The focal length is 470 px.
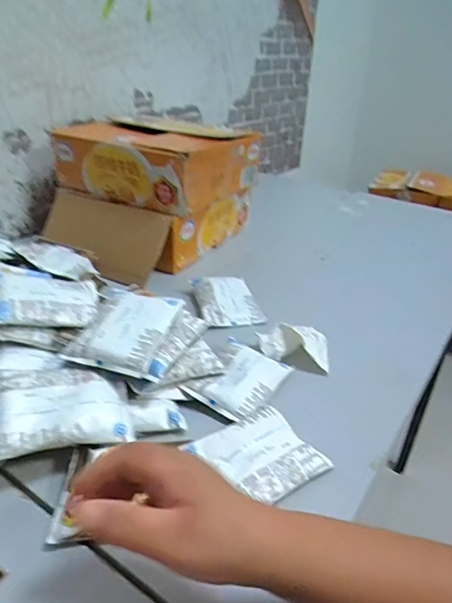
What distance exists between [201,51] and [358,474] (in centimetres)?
160.6

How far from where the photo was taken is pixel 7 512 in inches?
16.43

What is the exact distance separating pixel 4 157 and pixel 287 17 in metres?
1.120

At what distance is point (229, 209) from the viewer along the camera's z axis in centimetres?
96.1

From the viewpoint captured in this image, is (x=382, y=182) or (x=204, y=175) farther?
(x=382, y=182)

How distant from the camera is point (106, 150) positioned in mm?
827

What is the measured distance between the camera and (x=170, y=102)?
1.227 metres

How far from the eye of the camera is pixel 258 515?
0.296 m

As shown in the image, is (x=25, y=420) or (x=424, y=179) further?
(x=424, y=179)

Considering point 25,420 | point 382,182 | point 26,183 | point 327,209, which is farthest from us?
point 382,182

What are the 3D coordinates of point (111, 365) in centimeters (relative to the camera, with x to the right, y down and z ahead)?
(-12.0, 6.7, 49.1)

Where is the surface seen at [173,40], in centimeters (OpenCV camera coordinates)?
(-13.1, -64.7, 115.8)

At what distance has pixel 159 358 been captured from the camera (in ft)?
1.689

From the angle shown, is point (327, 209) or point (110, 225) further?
point (327, 209)

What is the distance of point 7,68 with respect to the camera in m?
0.844

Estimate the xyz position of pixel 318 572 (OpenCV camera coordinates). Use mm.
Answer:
(56, 165, 284)

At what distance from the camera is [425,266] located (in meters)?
1.224

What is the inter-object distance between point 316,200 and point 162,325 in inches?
33.85

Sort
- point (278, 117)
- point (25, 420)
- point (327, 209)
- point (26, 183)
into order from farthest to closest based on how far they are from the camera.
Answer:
point (278, 117), point (327, 209), point (26, 183), point (25, 420)

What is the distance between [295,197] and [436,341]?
0.640 meters

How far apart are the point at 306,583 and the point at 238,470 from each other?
0.173 m

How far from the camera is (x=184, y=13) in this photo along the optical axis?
115.7cm

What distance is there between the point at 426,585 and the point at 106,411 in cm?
31.0
